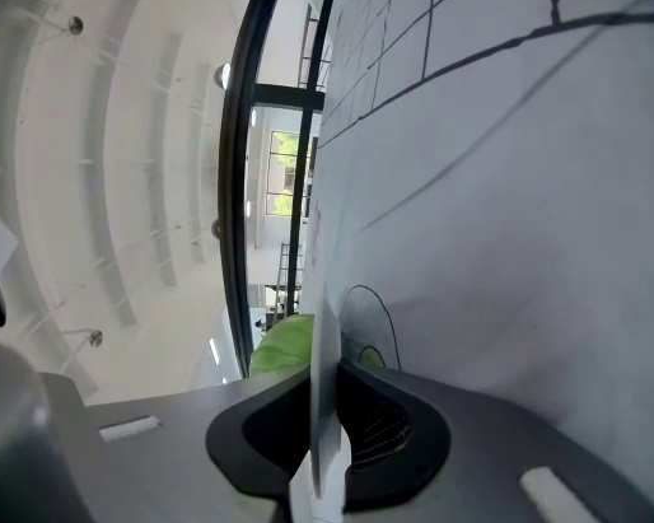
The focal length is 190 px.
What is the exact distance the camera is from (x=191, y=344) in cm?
291.2

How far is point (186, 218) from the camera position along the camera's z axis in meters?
4.086

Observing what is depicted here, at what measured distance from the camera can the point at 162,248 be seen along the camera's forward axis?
3.457 metres

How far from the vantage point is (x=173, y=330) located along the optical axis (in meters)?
3.014

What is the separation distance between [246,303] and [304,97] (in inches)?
28.27

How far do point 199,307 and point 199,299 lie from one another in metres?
0.265

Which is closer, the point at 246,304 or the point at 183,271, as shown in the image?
the point at 246,304

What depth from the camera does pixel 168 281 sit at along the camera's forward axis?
3.744 m

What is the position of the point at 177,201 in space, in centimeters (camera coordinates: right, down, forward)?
(-340.7, -136.7, 368.7)

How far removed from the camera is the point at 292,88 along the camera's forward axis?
0.452 metres

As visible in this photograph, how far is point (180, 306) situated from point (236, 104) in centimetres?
451.8

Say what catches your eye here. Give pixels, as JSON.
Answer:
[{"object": "vegetable", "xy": [283, 344]}]

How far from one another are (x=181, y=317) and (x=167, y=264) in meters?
1.287

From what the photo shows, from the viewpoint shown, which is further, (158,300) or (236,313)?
(158,300)

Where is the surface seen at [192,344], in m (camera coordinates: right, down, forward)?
(-2.425, 1.472, 2.917)

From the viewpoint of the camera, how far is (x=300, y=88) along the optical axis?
0.456 m

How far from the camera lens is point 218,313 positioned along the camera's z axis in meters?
3.720
